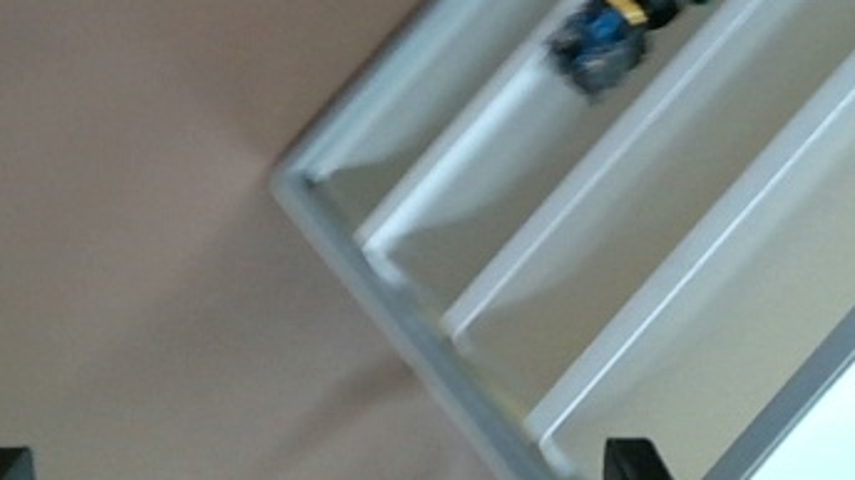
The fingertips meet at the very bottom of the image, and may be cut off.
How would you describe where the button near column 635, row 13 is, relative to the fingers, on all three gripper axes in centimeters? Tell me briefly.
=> 12.5cm right, 7.7cm up and 28.9cm forward in the gripper frame.
